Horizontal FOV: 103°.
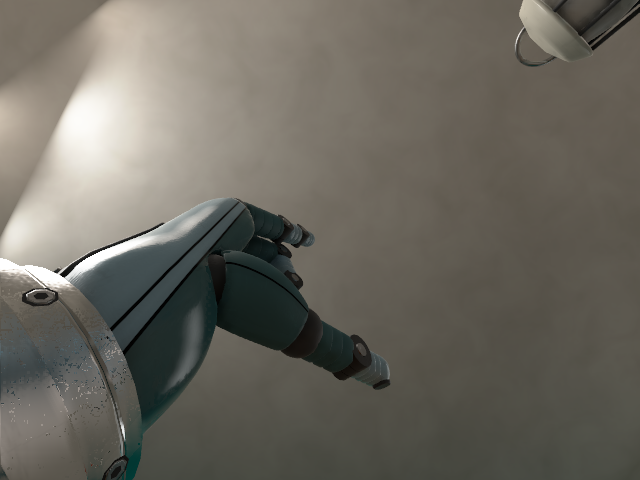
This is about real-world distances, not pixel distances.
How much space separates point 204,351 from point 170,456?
232.3 cm

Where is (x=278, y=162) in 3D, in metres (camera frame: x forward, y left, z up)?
(1.615, 0.265, 0.494)

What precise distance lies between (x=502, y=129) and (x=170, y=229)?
2083 mm

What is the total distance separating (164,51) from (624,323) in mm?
3441

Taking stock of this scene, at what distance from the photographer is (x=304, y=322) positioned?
89mm

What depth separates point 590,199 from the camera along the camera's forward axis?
163.4cm

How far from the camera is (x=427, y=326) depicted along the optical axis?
5.416 feet

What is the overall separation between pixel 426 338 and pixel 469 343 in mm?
284

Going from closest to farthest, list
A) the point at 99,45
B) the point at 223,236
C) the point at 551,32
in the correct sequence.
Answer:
1. the point at 223,236
2. the point at 551,32
3. the point at 99,45

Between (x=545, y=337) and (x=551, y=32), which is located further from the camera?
(x=545, y=337)

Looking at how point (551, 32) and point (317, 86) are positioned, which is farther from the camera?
point (317, 86)

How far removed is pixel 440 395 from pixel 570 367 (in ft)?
2.870

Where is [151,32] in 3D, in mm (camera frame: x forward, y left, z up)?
(1587, 1056, 1301)

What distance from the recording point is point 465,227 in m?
1.634

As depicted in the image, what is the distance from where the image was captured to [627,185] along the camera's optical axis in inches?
64.31

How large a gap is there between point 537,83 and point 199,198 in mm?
2275

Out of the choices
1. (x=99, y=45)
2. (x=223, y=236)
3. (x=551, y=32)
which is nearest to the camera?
(x=223, y=236)

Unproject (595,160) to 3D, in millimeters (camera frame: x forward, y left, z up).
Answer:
(1628, -1771, 511)

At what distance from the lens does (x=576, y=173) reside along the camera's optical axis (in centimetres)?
162.9

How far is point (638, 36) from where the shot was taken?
1.607m

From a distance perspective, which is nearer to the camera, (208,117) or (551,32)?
(551,32)

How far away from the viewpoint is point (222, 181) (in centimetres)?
161.6

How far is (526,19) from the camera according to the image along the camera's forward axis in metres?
0.389
